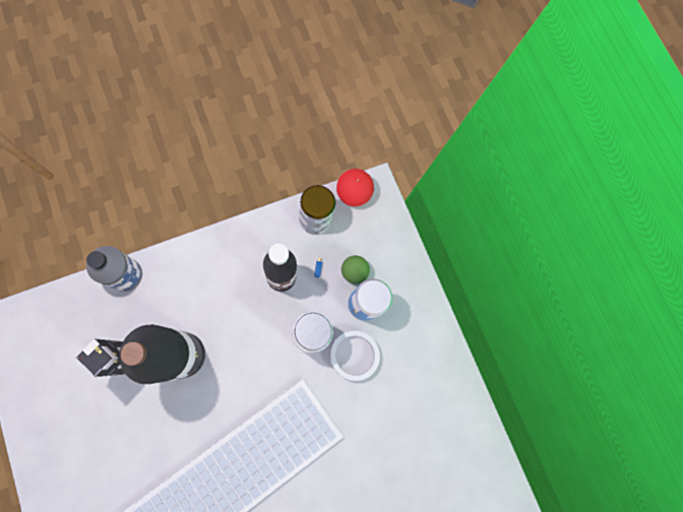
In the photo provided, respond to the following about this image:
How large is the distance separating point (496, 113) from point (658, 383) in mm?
502

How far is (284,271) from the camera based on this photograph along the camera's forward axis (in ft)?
2.652

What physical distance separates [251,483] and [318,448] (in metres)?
0.137

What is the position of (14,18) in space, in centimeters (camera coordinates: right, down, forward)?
(-135.4, -98.6, 189.3)

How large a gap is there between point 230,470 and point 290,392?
0.579ft

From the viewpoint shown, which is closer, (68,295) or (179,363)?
(179,363)

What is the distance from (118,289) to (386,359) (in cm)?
53.8

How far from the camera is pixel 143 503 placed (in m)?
0.848

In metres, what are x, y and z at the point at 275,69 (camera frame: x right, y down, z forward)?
(-0.269, -0.762, 1.962)

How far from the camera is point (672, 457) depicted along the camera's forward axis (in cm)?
79.5

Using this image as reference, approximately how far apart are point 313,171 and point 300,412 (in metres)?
1.163

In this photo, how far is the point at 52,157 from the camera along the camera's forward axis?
1.790 metres

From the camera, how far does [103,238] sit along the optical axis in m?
1.748

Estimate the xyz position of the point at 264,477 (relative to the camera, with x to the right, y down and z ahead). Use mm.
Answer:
(-142, 408, 880)

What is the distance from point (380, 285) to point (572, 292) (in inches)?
13.00

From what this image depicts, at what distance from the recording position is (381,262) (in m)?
1.001

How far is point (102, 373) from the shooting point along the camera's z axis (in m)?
0.734

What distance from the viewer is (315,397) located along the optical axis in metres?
0.920

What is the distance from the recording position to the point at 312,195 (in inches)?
34.95
